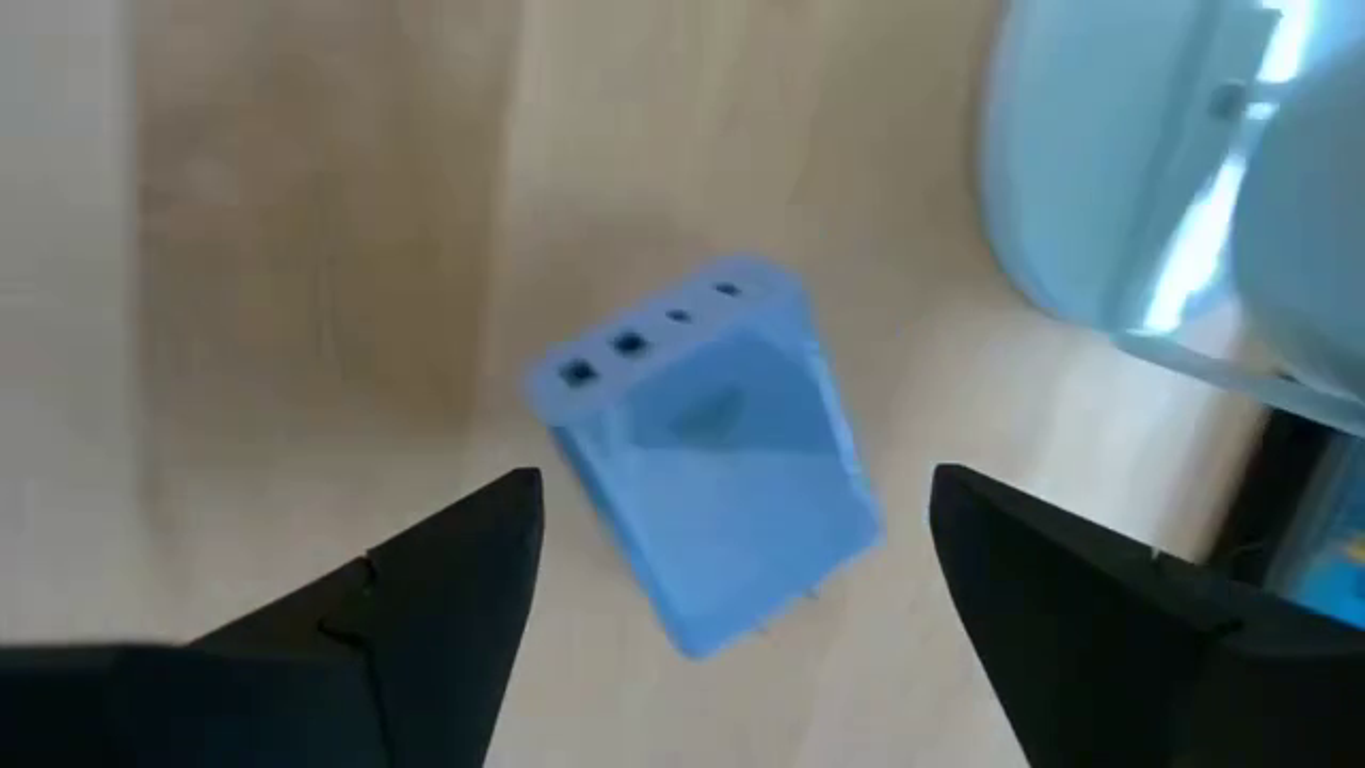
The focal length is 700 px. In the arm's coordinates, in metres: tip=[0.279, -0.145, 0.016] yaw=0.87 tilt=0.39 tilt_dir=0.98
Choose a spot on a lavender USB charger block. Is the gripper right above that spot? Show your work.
Lavender USB charger block: pixel (711, 453)
Going straight down, the gripper lands at: (731, 484)
Offset right in the picture: about -0.004 m
Offset up in the picture: about 0.006 m
Picture right, in the arm's axes = (cos(yaw), sin(yaw)) = (cos(0.87), sin(0.87)) = (0.645, 0.764)
Picture up, in the arm's axes = (-sin(yaw), cos(yaw)) = (-0.764, 0.645)
Move = offset right * picture right + offset up * picture up = -0.004 * (0.645, 0.764) + 0.006 * (-0.764, 0.645) = (-0.007, 0.001) m
Target = tip + move = (0.279, -0.145) + (-0.007, 0.001) = (0.272, -0.144) m
Length of the move = sqrt((-0.007)^2 + 0.001^2) = 0.007 m
Lined up (within 0.02 m)? 0.007 < 0.02, so yes
